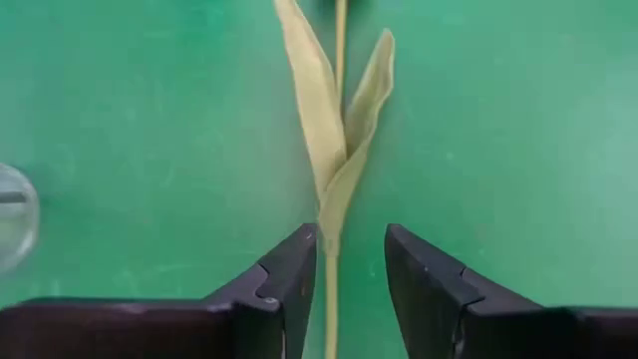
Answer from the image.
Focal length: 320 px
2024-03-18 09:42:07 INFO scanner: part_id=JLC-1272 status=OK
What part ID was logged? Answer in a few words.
JLC-1272
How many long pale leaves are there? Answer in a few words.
Two leaves
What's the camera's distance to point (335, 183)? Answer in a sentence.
That's 14.7 centimetres.
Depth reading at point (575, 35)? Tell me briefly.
14.9 centimetres.
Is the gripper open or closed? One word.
Open
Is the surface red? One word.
No
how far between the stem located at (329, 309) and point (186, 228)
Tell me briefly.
7.8 centimetres
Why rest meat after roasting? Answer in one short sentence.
Resting helps the meat keep its juices when it is cut.
